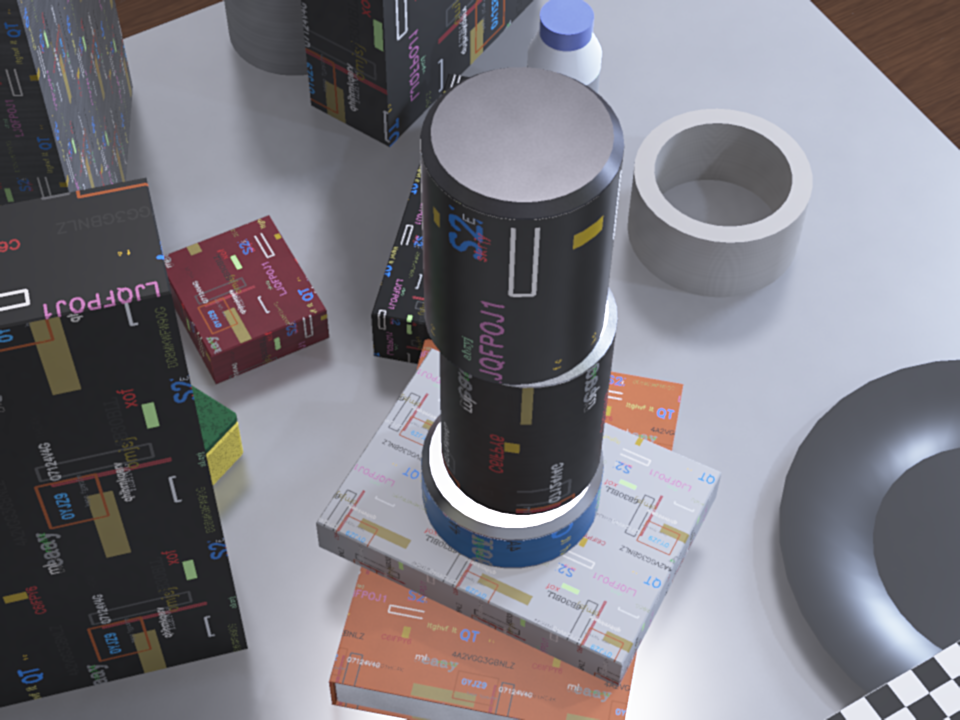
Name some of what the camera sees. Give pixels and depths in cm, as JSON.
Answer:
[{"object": "box", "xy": [244, 299], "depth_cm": 94.0}]

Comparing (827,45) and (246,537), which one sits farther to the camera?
(827,45)

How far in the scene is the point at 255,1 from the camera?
1031 millimetres

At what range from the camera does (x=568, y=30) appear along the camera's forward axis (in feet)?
3.18

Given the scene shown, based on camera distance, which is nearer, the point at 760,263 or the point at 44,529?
the point at 44,529

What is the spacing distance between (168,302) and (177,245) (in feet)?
1.24

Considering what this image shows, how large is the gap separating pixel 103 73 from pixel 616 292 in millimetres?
306

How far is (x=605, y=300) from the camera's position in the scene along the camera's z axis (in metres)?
0.69

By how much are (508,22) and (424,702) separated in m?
0.47

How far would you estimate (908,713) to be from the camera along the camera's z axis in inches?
18.60

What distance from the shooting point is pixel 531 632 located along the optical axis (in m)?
0.81

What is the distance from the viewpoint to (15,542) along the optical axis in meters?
0.72

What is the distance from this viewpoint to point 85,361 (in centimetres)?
63.9

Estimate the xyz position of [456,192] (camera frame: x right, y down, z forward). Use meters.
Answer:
(-0.008, -0.059, 0.620)

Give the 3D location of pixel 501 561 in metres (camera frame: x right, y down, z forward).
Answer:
(0.010, 0.093, 0.810)

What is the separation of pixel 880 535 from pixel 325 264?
1.108ft

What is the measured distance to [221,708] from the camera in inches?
32.73

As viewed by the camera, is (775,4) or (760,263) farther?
(775,4)
